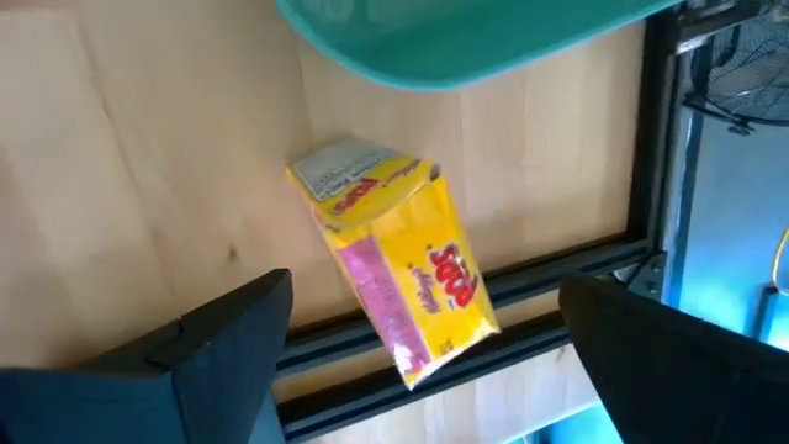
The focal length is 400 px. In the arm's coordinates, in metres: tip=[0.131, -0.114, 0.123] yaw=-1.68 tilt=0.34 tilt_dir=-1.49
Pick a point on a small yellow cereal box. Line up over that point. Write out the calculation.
Small yellow cereal box: at (374, 190)
Going straight down, the gripper lands at: (404, 259)
Error right in the picture ≈ -0.006 m
Error up in the picture ≈ 0.020 m
Picture right, in the arm's axes = (cos(yaw), sin(yaw)) = (cos(-1.68), sin(-1.68)) = (-0.109, -0.994)
Picture up, in the arm's axes = (-sin(yaw), cos(yaw)) = (0.994, -0.109)
Move = error right * picture right + error up * picture up = -0.006 * (-0.109, -0.994) + 0.020 * (0.994, -0.109) = (0.021, 0.004) m
Goal = tip + move = (0.131, -0.114) + (0.021, 0.004) = (0.152, -0.110) m
Distance to move = sqrt(0.021^2 + 0.004^2) = 0.021 m
Lined up before moving (within 0.02 m)? 0.021 >= 0.02, so no
